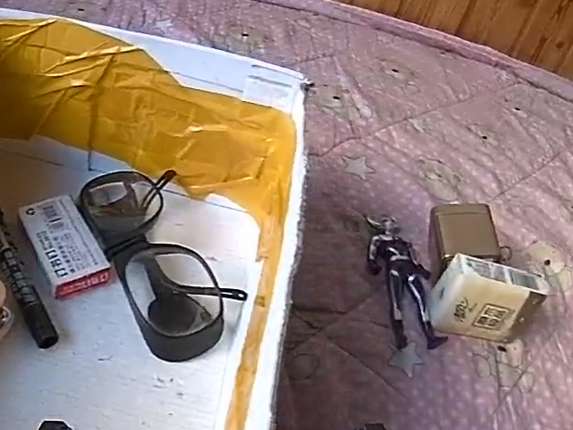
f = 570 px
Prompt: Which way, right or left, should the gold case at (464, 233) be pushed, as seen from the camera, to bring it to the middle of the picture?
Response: left

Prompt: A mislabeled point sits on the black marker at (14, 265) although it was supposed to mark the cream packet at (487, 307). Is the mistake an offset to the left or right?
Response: left

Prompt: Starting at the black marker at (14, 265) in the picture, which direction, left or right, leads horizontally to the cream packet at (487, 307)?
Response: right

